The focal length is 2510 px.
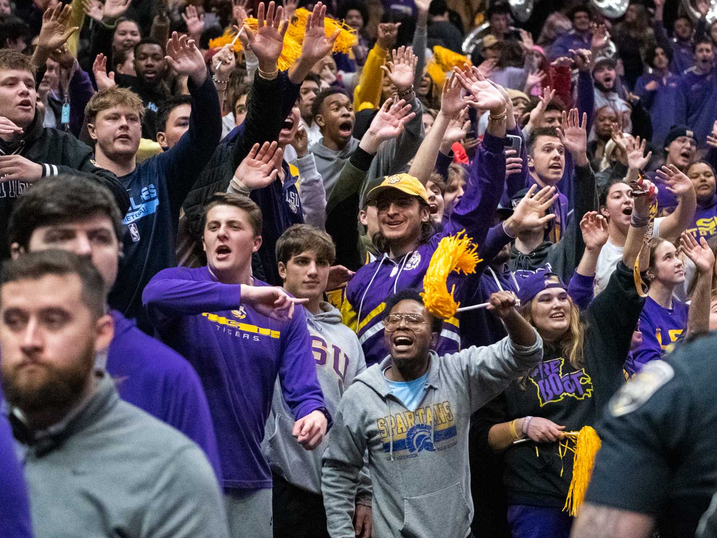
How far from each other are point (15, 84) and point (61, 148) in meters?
0.33

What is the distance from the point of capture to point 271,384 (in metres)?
9.60

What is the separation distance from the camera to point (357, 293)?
11.5 meters

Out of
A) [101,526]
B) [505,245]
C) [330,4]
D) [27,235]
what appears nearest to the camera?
[101,526]

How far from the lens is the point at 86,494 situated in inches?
191

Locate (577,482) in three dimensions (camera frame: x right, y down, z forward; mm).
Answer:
(940, 916, 10806)

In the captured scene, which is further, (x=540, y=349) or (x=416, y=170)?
(x=416, y=170)

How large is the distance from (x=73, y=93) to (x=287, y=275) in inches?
159

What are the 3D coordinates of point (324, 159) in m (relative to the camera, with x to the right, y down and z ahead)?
(-0.19, -0.62, 14.21)

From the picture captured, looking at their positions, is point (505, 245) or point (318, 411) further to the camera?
point (505, 245)

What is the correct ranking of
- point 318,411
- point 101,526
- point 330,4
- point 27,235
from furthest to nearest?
point 330,4
point 318,411
point 27,235
point 101,526

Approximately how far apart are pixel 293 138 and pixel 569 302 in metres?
2.59

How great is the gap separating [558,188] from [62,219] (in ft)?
33.3

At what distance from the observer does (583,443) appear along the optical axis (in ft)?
35.8

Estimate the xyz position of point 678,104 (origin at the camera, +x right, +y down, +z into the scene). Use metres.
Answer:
(3.01, -1.55, 23.61)

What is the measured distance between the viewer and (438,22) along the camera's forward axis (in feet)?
79.7

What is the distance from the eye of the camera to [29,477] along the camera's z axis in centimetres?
497

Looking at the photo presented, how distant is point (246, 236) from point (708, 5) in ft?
62.8

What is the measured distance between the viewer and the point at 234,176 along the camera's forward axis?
35.9ft

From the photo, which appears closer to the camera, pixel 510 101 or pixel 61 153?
pixel 61 153

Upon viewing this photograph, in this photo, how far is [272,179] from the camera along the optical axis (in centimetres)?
1057

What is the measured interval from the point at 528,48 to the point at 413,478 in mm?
12285

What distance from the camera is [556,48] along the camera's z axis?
958 inches
